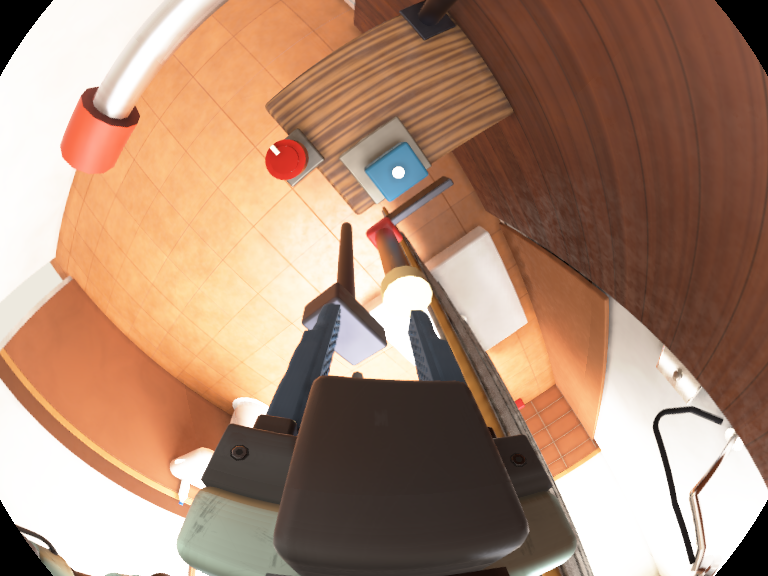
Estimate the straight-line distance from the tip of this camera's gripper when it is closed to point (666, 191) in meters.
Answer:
0.55

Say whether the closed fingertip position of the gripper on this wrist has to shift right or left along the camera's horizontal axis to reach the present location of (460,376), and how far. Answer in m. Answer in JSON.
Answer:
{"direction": "right", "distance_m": 0.037}

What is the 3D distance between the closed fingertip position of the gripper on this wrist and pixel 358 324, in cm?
14.4

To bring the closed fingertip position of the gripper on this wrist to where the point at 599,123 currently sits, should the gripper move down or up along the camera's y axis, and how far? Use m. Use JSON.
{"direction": "up", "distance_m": 0.341}

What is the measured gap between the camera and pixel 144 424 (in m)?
1.38

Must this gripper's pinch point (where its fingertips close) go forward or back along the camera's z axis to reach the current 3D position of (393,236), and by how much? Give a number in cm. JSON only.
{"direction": "forward", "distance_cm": 25.4}

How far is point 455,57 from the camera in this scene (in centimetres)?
47.9

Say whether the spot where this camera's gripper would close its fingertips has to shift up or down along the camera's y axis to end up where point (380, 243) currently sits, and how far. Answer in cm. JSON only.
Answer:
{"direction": "up", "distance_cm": 8.9}

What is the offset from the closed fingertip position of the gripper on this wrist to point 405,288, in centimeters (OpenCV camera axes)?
(2.9, -1.9, 11.7)

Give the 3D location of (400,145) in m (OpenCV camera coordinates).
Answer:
(0.037, -0.319, 0.533)

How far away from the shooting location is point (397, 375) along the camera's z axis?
219.8 centimetres

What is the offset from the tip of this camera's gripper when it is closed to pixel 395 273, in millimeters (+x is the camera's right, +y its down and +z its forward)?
(18, -36, 121)

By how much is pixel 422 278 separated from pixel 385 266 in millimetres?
75

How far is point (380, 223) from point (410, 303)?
0.21m

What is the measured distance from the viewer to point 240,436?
5.1 centimetres

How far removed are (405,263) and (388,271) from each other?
0.02m

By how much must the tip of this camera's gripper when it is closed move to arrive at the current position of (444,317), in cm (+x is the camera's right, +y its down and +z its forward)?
(12.7, 3.9, 34.9)

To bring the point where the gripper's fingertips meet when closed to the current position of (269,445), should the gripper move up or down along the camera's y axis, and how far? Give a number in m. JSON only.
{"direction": "down", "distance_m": 0.017}

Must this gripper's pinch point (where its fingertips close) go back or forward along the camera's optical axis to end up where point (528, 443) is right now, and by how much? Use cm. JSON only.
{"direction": "back", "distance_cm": 11.2}

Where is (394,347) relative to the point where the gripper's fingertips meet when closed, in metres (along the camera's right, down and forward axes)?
(0.088, 0.443, 1.853)
